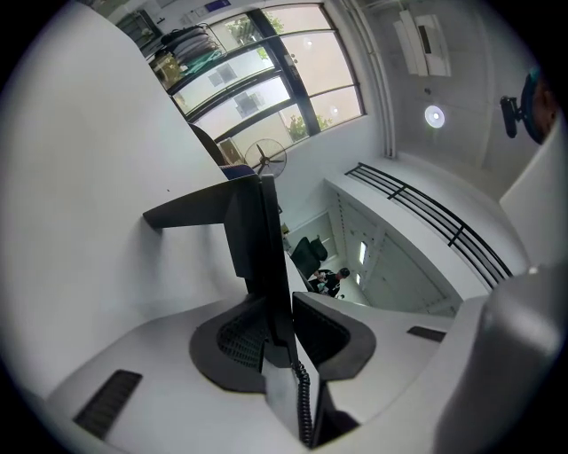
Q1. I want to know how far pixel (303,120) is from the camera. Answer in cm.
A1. 270.8

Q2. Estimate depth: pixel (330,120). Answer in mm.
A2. 2831

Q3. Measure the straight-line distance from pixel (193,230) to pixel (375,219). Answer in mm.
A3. 2900

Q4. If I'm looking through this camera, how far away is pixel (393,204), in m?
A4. 2.087

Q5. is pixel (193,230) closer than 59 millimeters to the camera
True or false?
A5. false

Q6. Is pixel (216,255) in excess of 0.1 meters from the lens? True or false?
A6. true

